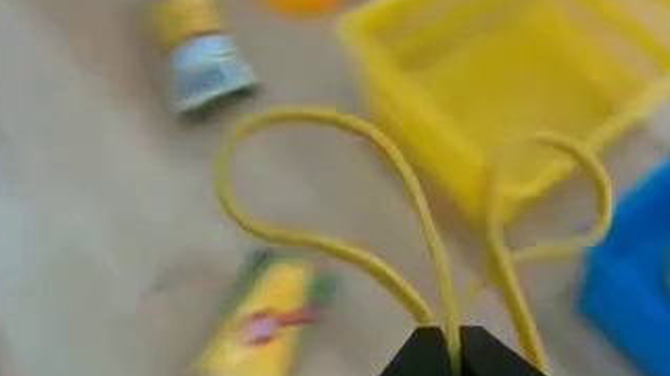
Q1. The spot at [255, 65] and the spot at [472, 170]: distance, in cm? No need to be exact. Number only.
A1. 14

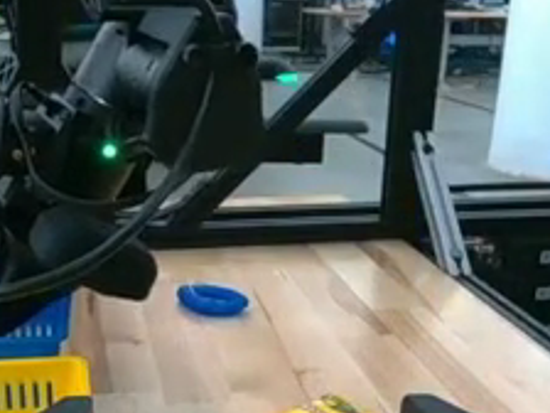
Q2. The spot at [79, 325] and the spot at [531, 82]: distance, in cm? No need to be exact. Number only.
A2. 352

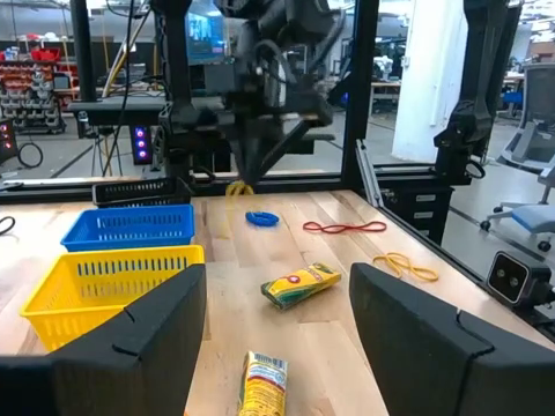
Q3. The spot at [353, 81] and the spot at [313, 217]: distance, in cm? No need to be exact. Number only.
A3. 29

